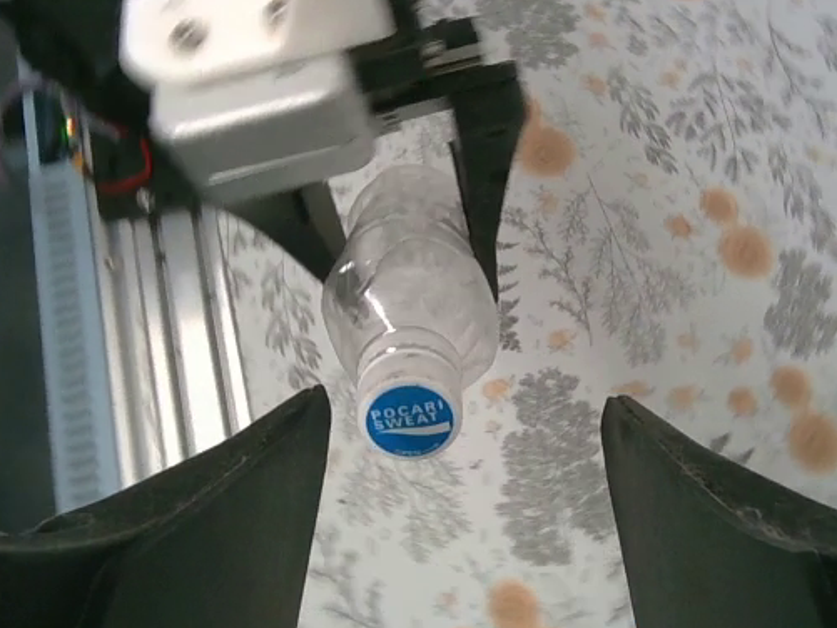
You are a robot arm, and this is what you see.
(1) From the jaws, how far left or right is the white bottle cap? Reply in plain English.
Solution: 0.6 inches to the left, roughly.
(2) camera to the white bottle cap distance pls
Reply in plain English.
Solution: Maybe 7.0 inches.
